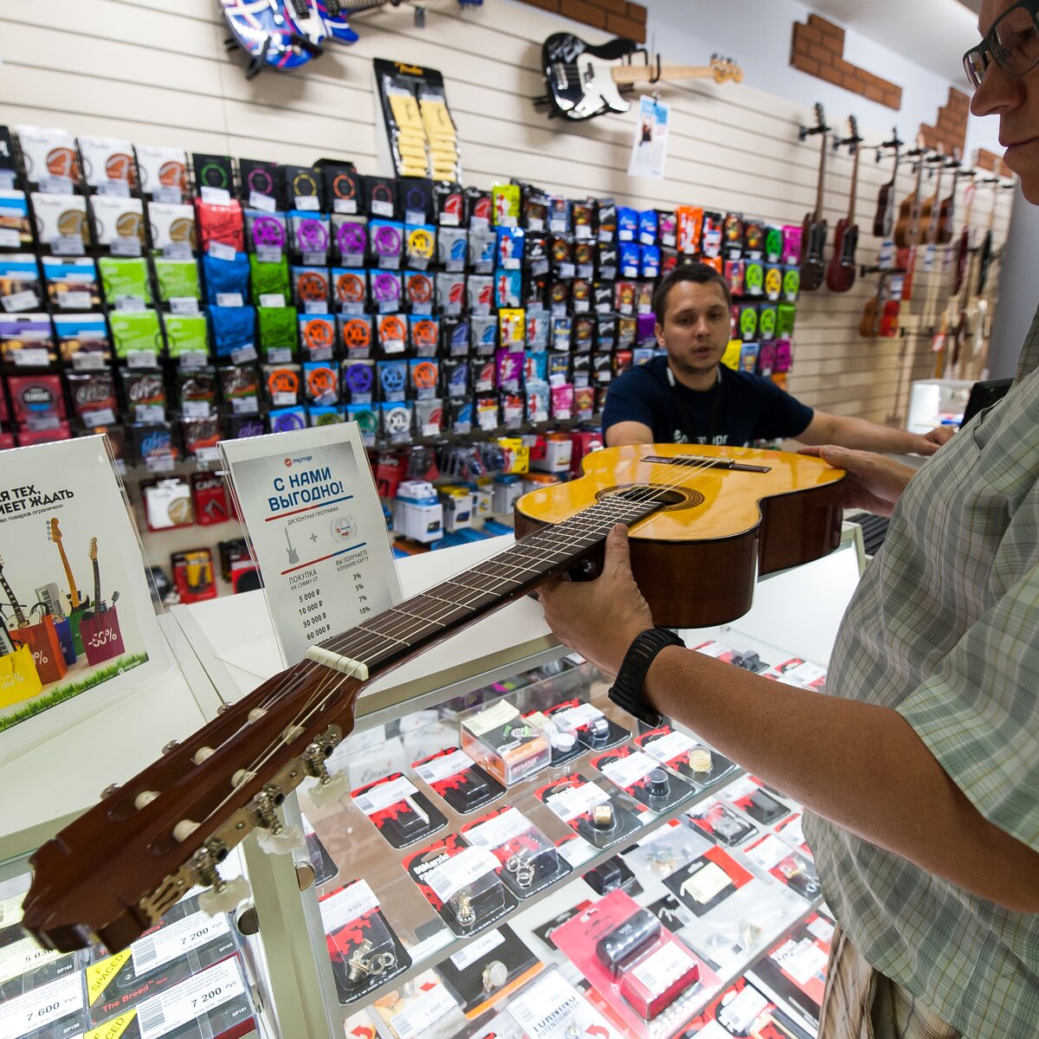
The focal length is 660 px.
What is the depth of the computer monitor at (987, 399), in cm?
122.9
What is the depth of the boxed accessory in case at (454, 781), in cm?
138.1
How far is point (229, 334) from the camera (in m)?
2.523
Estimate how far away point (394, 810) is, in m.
1.320
